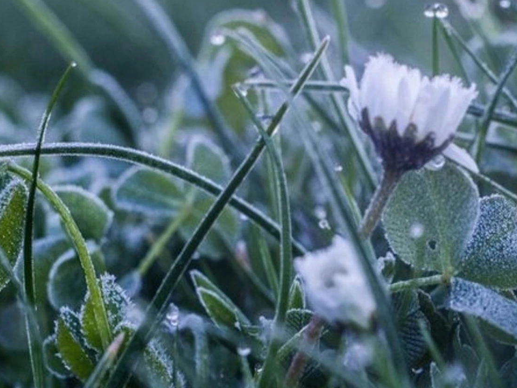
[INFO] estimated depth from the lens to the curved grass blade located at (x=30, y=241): 19.8 cm
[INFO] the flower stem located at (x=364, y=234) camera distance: 19.2 cm
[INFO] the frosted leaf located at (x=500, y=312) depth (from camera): 19.4 cm
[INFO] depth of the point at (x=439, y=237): 20.2 cm
